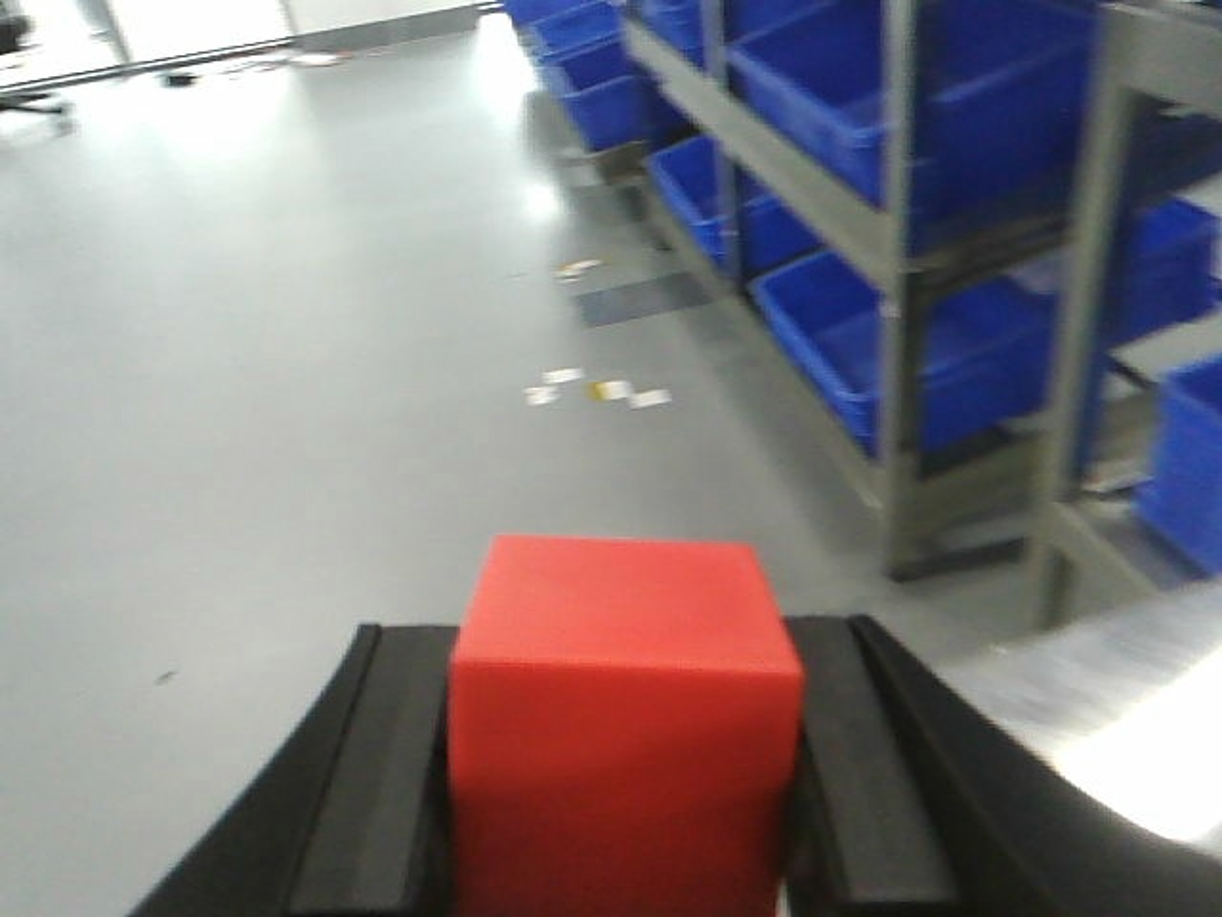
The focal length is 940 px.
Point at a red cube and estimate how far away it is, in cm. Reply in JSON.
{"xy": [625, 673], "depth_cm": 8.8}
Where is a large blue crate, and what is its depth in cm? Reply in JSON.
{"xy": [1180, 497], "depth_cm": 91.0}
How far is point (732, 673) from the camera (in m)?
0.088
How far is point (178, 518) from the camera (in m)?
1.817
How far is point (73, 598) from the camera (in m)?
1.717
